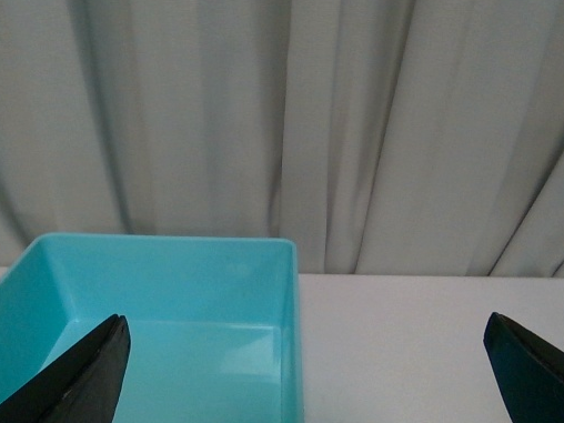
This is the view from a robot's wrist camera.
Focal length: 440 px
Measured against the claw, the rectangular turquoise plastic bin near (210, 412) lies left.
Seen from the wrist camera, the rectangular turquoise plastic bin near (210, 412) sits off the gripper axis vertically, at twenty-five centimetres down.
The rectangular turquoise plastic bin near (210, 412) lies ahead of the gripper tips, along the gripper axis, by seventeen centimetres.
